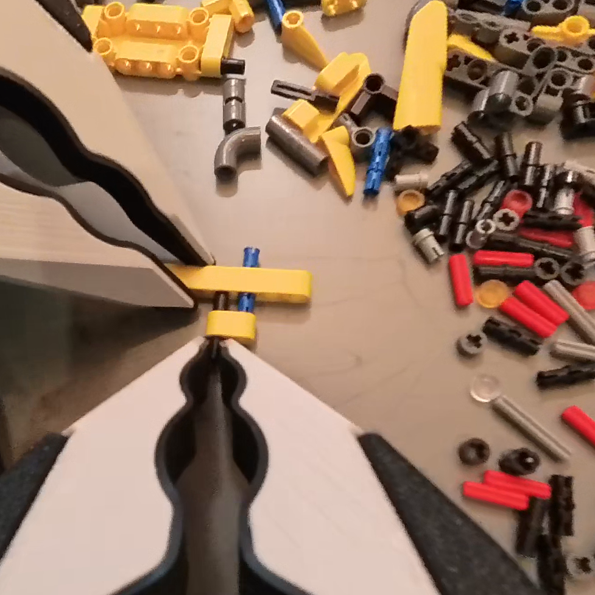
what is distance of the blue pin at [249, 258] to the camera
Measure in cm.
Roughly 16.0 centimeters.

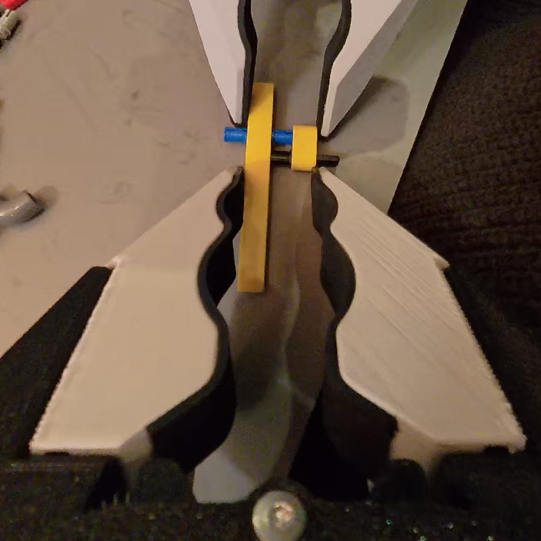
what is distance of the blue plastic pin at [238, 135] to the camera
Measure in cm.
Roughly 15.2 centimeters.

